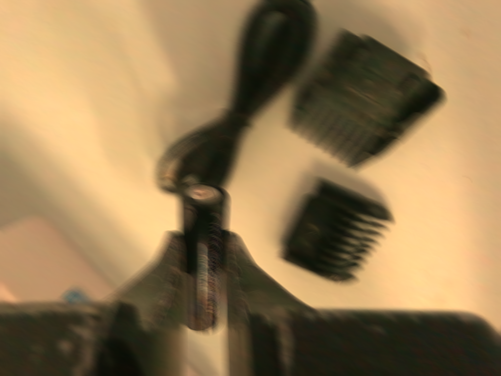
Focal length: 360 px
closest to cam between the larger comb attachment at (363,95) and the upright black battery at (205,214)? upright black battery
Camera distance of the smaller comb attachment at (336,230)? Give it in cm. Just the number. 18.4
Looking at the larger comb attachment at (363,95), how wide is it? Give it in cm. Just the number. 4.9
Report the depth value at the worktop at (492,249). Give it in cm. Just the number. 17.9
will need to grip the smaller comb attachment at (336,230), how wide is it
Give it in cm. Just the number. 4.5
